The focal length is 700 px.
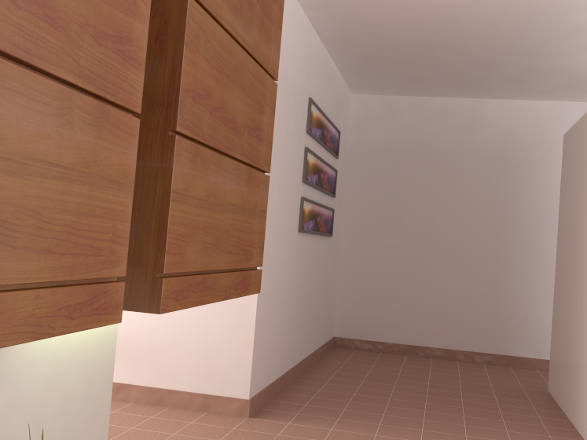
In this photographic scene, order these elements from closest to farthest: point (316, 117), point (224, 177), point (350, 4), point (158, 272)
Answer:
point (158, 272) → point (224, 177) → point (350, 4) → point (316, 117)

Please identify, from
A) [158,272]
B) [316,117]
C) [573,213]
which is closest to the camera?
[158,272]

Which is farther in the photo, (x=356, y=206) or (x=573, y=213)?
(x=356, y=206)

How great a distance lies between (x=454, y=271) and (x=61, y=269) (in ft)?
18.9

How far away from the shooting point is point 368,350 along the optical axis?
22.1ft

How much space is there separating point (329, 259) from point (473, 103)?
207 cm

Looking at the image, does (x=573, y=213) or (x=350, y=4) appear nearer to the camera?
(x=350, y=4)

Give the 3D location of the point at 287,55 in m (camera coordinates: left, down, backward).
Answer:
(0.04, -0.99, -4.18)

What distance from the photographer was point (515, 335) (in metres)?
6.46

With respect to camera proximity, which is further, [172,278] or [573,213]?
[573,213]

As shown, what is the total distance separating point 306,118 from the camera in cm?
483

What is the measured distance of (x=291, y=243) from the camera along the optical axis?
466 cm

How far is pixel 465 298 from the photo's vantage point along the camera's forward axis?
6.57 metres

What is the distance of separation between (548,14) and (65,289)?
383 centimetres

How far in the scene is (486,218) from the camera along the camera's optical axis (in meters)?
6.57

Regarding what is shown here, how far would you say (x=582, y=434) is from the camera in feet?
13.2

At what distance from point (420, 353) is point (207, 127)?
5.21 m

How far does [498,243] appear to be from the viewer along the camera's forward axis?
6.53m

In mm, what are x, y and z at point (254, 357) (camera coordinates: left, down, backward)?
(217, 774, -3954)

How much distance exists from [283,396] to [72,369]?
2.65m

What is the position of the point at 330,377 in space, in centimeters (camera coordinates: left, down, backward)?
(-28, 118, -524)

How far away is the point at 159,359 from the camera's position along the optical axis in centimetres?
402

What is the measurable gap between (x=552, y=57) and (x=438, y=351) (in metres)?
2.91
